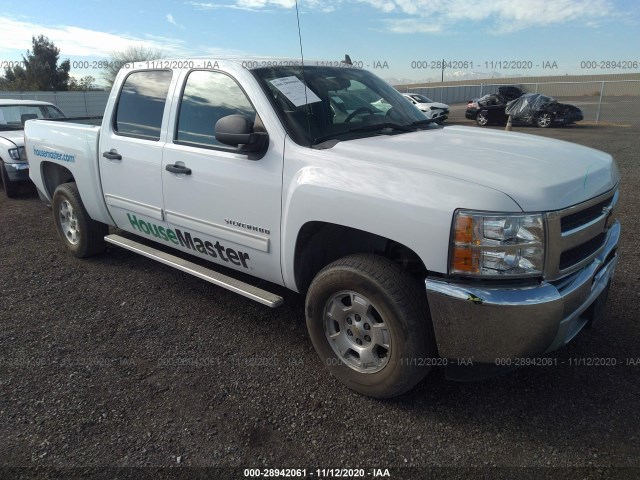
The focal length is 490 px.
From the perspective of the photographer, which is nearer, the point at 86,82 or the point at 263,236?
the point at 263,236

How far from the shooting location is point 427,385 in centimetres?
303

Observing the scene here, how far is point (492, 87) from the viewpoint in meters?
43.2

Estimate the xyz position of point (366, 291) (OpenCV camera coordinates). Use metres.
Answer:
(0.25, 0.28, 2.65)

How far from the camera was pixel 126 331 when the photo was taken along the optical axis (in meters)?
3.74

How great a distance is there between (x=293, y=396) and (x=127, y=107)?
9.58 ft

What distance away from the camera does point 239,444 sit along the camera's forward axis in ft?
8.38

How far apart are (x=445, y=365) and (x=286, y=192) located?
1.35 metres

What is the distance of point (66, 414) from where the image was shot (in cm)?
280

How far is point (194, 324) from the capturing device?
12.5 ft

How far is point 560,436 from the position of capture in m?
2.54

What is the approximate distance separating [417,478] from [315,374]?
3.32ft

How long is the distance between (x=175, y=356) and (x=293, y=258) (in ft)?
3.72

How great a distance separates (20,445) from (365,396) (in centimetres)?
189

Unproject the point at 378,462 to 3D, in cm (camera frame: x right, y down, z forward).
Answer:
(29, 110, 242)

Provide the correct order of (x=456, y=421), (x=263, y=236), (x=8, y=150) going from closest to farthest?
(x=456, y=421)
(x=263, y=236)
(x=8, y=150)

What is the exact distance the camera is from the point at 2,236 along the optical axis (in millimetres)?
6273

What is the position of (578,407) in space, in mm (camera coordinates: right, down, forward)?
(1458, 945, 2754)

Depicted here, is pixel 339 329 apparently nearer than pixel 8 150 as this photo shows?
Yes

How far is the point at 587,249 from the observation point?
2.71 m

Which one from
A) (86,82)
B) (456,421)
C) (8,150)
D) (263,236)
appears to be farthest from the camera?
(86,82)

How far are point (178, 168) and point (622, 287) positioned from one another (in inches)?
150
